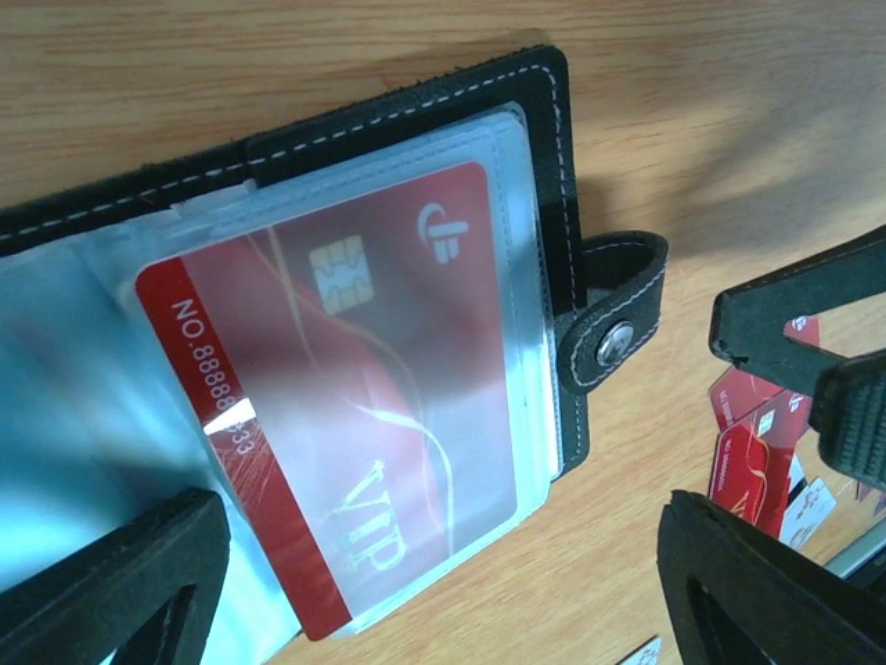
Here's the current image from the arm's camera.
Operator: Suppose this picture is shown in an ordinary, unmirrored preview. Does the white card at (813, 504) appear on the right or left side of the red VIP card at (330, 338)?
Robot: right
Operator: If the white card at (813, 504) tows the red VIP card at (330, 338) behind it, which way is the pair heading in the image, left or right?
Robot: right
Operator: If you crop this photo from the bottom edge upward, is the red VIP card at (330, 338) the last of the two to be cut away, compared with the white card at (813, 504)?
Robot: yes
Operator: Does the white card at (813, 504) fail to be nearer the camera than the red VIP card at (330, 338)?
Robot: yes
